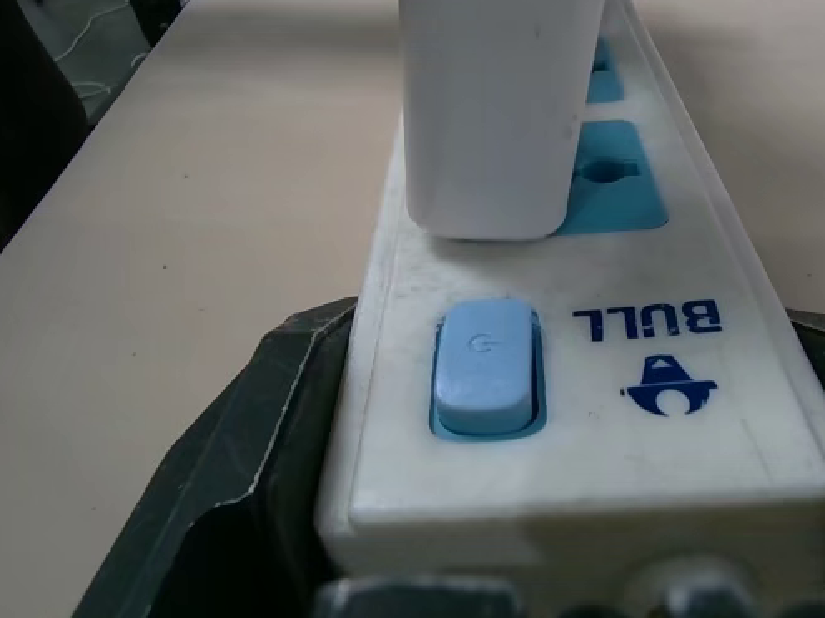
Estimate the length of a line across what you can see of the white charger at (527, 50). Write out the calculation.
Physical size ≈ 2.1 cm
Edge pixels: (403, 50), (594, 50)
Size in pixels = 594 - 403 = 191 px
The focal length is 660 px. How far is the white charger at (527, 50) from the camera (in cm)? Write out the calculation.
Distance = focal length * physical size / size in pixels = 660 * 2.1 / 191 = 7.3 cm
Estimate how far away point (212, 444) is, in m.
0.062
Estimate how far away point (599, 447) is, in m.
0.066
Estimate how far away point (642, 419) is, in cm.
6.8
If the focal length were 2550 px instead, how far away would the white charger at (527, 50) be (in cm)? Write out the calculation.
Distance = focal length * physical size / size in pixels = 2550 * 2.1 / 191 = 28.0 cm
